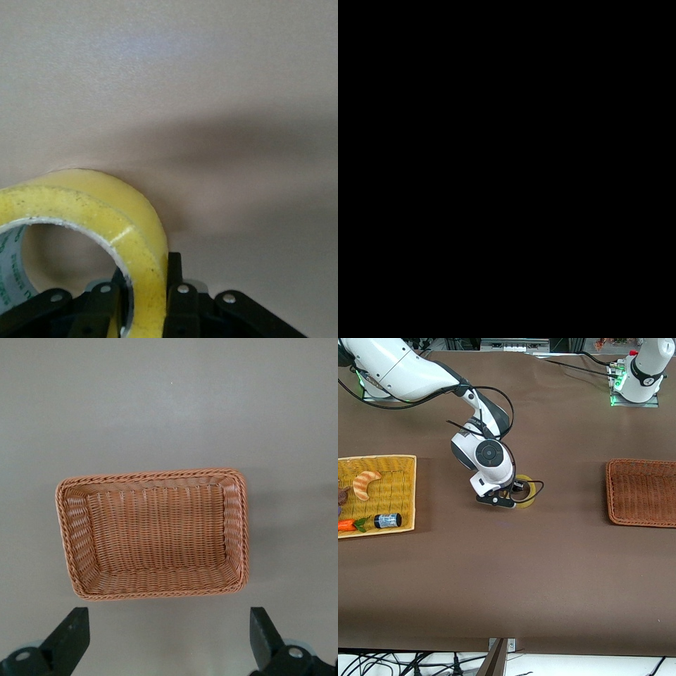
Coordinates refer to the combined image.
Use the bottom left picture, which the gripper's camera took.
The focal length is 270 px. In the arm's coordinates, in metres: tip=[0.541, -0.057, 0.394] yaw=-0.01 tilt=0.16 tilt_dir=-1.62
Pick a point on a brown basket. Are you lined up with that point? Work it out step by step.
Brown basket: pixel (242, 521)
Where the gripper would land: (183, 492)
Error right in the image ≈ 0.108 m
Error up in the image ≈ -0.045 m
Image right, in the arm's axes = (cos(yaw), sin(yaw)) = (cos(-0.01), sin(-0.01)) = (1.000, -0.010)
Image up, in the arm's axes = (-sin(yaw), cos(yaw)) = (0.010, 1.000)
Move = error right × image right + error up × image up = 0.108 × (1.000, -0.010) + (-0.045) × (0.010, 1.000) = (0.108, -0.046) m
Goal = tip + move = (0.541, -0.057) + (0.108, -0.046) = (0.649, -0.103) m
Length of the move = √(0.108² + (-0.046)²) = 0.117 m
Lined up (within 0.02 m)? 0.117 ≥ 0.02, so no
